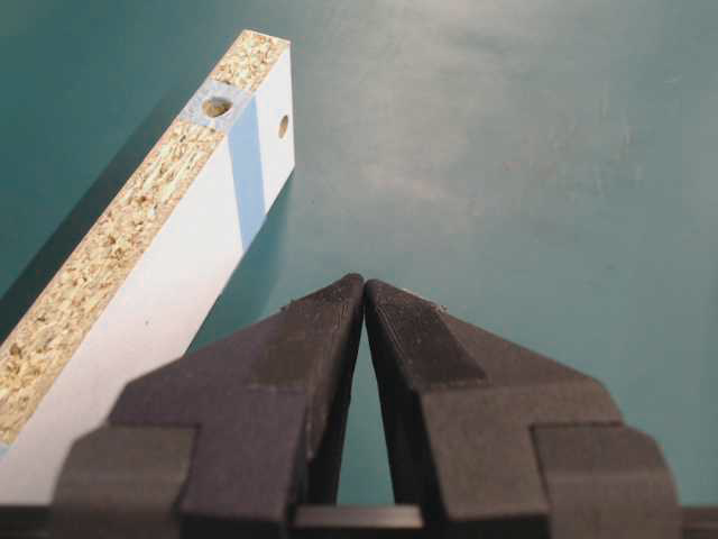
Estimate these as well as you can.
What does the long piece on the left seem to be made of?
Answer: Particle board with a white coating
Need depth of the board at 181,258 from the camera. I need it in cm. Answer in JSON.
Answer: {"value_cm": 18.8}
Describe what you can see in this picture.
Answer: A dark two-fingered gripper points over a dull green surface, with a long white-sided piece with holes and blue bands lying on the left.
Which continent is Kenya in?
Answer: Africa
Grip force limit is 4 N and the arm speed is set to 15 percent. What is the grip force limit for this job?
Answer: 4 N
